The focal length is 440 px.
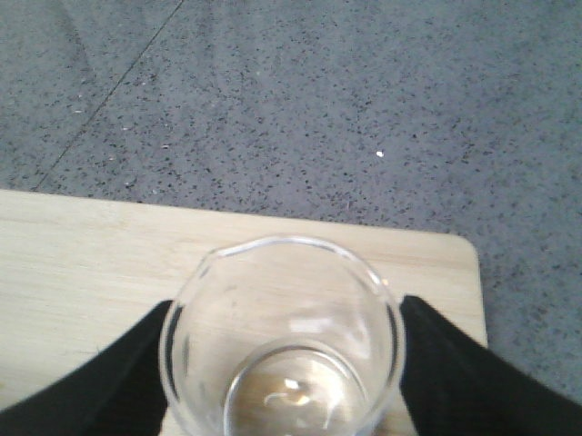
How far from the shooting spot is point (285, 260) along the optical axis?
0.110 meters

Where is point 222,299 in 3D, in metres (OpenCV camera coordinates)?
(-0.017, 0.022, 0.108)

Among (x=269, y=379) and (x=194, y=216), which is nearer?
(x=269, y=379)

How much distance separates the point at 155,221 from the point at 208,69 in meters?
0.155

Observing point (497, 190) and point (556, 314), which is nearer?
point (556, 314)

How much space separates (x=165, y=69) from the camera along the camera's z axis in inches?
12.20

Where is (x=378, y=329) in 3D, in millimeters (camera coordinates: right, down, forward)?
(19, 28, 102)

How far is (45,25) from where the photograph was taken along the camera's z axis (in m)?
0.361

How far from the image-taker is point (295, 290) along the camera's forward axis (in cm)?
11.5

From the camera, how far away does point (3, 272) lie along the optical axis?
17.6 centimetres

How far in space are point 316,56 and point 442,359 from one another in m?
0.267

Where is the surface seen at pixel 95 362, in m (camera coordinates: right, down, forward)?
(-0.035, 0.027, 0.079)

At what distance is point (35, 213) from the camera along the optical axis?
7.71 inches

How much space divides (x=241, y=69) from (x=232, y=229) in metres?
0.160

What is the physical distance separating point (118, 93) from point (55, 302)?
0.169 meters

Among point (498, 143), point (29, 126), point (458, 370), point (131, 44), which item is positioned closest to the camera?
point (458, 370)

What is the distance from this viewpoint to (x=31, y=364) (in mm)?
150

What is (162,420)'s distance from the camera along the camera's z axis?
87 mm

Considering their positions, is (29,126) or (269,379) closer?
(269,379)

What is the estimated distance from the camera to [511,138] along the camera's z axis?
24.7 cm

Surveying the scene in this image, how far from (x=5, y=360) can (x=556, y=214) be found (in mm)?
231

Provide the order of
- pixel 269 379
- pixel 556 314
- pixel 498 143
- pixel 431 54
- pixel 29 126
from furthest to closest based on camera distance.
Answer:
pixel 431 54
pixel 29 126
pixel 498 143
pixel 556 314
pixel 269 379

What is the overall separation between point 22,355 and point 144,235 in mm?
59
